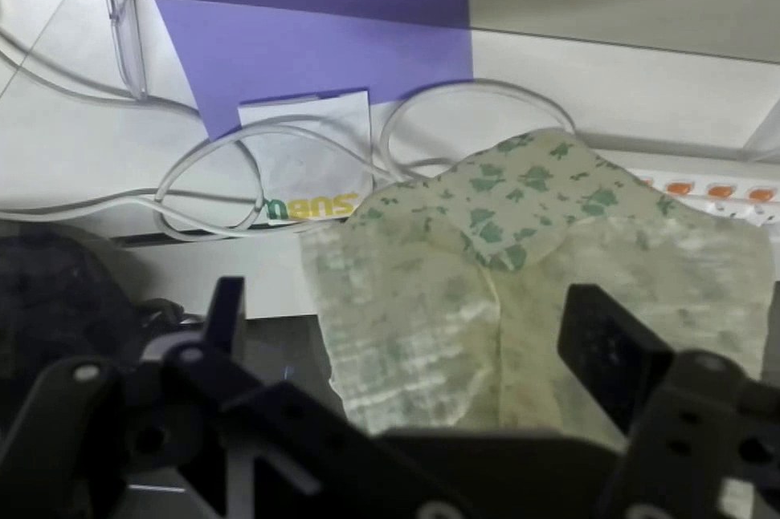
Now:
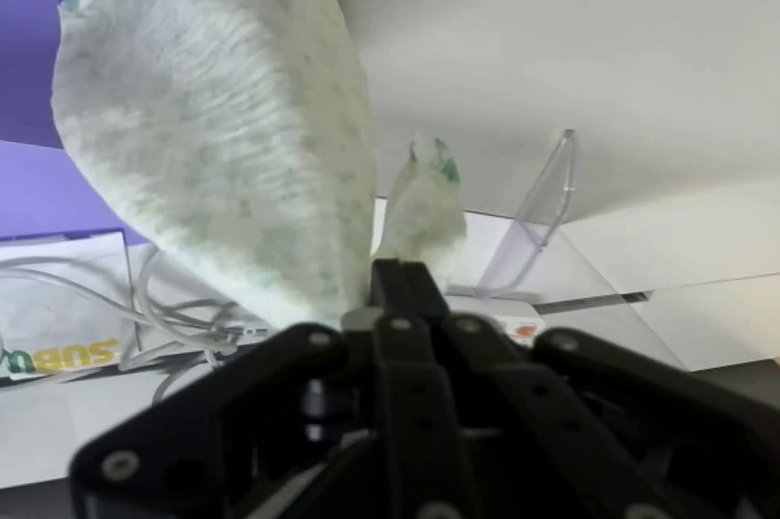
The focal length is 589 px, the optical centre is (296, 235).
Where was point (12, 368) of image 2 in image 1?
[270, 215]
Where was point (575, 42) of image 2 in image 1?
out of view
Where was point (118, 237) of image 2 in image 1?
[363, 95]
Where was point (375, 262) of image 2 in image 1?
moved
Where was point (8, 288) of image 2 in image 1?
[270, 143]
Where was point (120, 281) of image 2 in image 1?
[362, 138]
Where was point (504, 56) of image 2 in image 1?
out of view
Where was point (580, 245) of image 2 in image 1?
out of view
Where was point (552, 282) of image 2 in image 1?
out of view
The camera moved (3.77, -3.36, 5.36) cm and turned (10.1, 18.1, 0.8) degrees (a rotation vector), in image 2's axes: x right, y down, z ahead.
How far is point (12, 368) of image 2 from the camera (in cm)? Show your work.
In image 1: (270, 215)
Lens distortion: small
Corrected for the turn = (270, 215) rotated by (-10.1, -18.1, -0.8) degrees = (73, 324)
Parallax in x = 73 - 12 = 61 px
Pixels from centre = 73 - 296 = -223 px
Depth = (focal length * move right - pixels from centre * move ahead) / parallax = (589 * 3.77 - (-223) * 5.36) / 61 = (2220.53 - (-1195.28)) / 61 = 3415.81 / 61 = 56.0 cm
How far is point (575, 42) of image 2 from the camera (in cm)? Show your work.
In image 1: out of view, so can't triangulate
Depth ~ 51.0 cm
